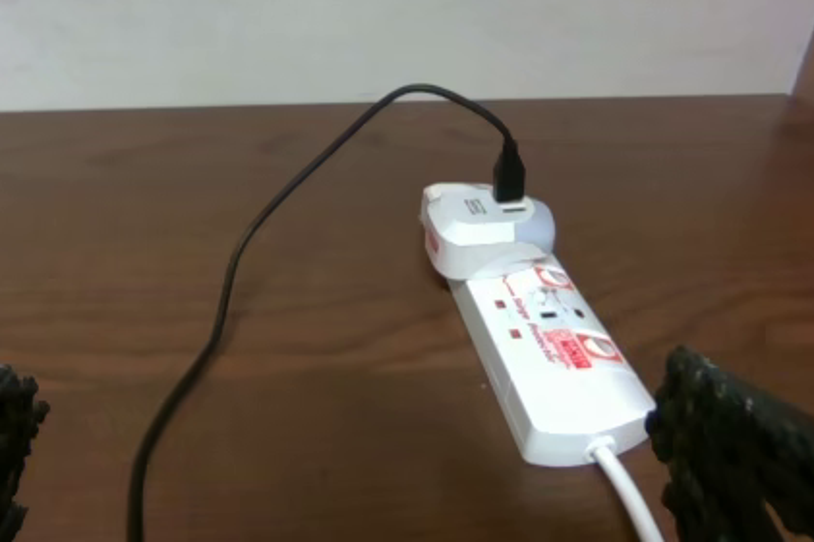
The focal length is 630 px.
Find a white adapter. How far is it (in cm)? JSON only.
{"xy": [571, 390], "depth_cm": 28.0}
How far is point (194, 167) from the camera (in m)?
0.510
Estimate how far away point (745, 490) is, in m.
0.071
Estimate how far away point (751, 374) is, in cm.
32.3
